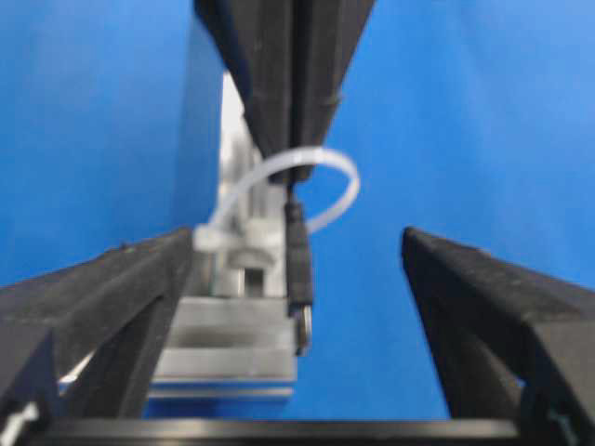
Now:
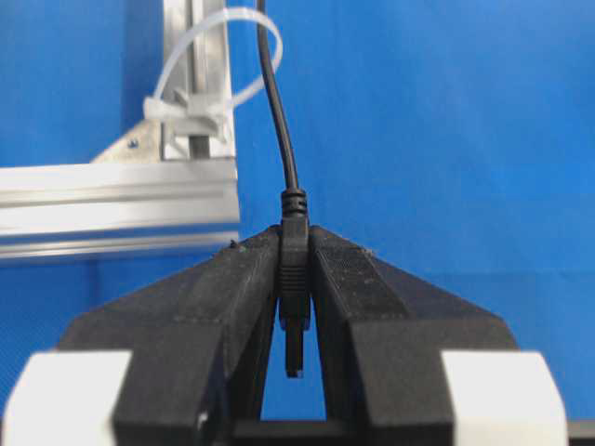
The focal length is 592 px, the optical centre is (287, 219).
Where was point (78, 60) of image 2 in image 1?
[129, 160]
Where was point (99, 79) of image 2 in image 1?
[150, 182]
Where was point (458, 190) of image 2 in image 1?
hidden
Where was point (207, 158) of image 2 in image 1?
[262, 297]
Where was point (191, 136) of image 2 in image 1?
[246, 268]
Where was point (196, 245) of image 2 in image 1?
[241, 396]
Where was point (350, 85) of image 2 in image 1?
[423, 204]
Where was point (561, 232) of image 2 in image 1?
out of view
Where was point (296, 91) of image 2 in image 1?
[361, 208]
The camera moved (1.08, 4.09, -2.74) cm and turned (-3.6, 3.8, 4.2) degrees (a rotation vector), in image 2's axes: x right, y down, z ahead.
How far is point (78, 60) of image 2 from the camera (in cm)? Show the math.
Same point in image 1: (129, 160)
Lens distortion: small
Without the rotation = (129, 160) rotated by (3.6, -3.8, -4.2) degrees = (79, 134)
Shift in y = 134 - 60 = 74 px
Pixels from centre = 134 - 219 = -85 px
Depth = (focal length * move down - pixels from centre * move ahead) / shift = (592 * 4.09 - (-85) * (-2.74)) / 74 = (2421.28 - 232.9) / 74 = 2188.38 / 74 = 29.6 cm
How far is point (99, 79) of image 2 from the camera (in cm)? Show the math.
Same point in image 1: (150, 182)
Lens distortion: small
Without the rotation = (150, 182) rotated by (3.6, -3.8, -4.2) degrees = (103, 155)
Shift in y = 155 - 79 = 76 px
Pixels from centre = 155 - 219 = -64 px
Depth = (focal length * move down - pixels from centre * move ahead) / shift = (592 * 4.09 - (-64) * (-2.74)) / 76 = (2421.28 - 175.36) / 76 = 2245.92 / 76 = 29.6 cm
